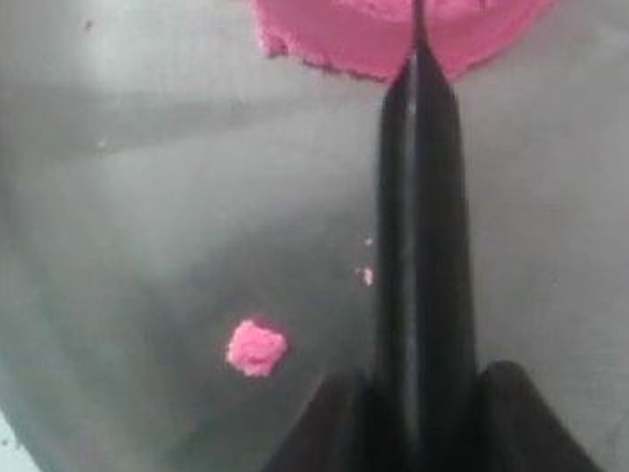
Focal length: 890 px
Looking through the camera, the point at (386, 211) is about 11.6 cm away.
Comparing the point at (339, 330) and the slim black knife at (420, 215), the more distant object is the point at (339, 330).
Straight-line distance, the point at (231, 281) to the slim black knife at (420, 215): 5.6 cm.
